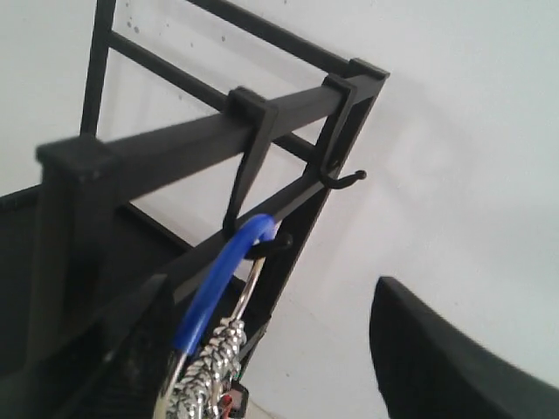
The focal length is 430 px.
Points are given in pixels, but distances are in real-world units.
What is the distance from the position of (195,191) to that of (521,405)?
0.37 meters

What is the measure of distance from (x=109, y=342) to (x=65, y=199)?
2.8 cm

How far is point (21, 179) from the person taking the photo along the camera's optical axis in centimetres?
54.9

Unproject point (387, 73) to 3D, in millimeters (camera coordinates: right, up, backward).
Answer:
(64, 69, -254)

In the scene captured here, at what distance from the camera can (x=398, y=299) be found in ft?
0.33

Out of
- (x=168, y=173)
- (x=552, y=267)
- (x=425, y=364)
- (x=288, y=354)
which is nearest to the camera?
(x=425, y=364)

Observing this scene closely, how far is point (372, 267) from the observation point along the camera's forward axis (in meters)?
0.36

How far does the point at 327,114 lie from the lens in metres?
0.19

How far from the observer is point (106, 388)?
7.0 cm

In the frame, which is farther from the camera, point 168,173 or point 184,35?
point 184,35

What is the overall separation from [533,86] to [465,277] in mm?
143

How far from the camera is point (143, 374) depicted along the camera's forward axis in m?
0.09

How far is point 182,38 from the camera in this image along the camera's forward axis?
0.37 meters

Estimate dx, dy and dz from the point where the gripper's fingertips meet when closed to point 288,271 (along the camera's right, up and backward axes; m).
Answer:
(0.008, -0.028, -0.197)

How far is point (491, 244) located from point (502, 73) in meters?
0.12

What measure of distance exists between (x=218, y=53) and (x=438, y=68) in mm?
173

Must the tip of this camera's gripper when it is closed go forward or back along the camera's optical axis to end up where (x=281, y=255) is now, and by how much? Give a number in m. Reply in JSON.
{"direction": "forward", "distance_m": 0.191}

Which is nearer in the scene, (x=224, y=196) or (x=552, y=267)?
(x=552, y=267)

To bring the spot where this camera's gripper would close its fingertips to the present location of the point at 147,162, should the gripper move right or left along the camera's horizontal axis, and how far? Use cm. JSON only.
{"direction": "left", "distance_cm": 2.8}

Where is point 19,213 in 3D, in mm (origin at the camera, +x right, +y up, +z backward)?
(-212, -18, -356)

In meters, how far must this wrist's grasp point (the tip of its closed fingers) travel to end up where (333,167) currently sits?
0.16

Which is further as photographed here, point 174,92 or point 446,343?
point 174,92

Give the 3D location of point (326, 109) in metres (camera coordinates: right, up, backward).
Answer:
(0.021, 0.035, -0.187)

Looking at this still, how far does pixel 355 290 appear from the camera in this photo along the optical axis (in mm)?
374

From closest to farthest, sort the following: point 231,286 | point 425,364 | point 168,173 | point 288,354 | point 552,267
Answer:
1. point 425,364
2. point 168,173
3. point 552,267
4. point 231,286
5. point 288,354

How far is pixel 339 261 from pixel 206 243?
220 mm

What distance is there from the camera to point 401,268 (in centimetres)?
34.8
